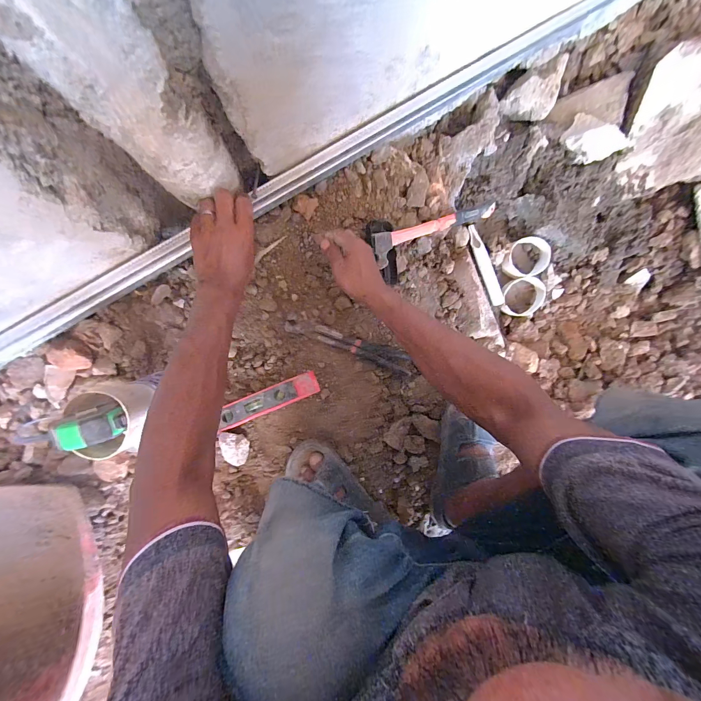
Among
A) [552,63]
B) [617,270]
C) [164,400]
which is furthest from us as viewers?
[617,270]

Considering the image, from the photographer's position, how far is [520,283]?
72.5 cm

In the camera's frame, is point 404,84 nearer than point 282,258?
Yes

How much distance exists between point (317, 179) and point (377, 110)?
0.119m

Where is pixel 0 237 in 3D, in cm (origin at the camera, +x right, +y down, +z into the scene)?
(-29.6, -9.6, 26.4)

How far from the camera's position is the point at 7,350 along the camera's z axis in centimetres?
42.7

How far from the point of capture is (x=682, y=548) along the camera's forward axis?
0.180 metres

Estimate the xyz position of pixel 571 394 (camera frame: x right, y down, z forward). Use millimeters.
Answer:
(486, 97, 687)

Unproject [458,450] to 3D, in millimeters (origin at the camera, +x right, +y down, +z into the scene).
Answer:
(197, 183, 570)

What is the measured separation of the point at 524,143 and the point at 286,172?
1.732 ft

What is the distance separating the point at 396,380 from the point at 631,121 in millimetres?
693

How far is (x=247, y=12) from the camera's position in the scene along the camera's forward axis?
20.7 cm

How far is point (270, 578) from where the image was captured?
211 millimetres

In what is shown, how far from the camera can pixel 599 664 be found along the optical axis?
171 millimetres

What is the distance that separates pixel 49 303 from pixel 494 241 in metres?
0.765

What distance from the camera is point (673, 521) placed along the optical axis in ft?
0.631

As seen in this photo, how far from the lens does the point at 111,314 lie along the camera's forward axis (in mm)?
501

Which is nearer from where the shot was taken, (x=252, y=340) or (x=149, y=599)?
(x=149, y=599)

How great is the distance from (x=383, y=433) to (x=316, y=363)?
18.6 cm

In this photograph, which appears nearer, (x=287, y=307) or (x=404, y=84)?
(x=404, y=84)

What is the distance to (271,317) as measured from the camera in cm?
52.3

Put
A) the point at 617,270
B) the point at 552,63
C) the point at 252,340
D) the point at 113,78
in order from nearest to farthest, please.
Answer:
the point at 113,78, the point at 252,340, the point at 552,63, the point at 617,270

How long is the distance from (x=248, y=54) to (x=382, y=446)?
1.832 feet
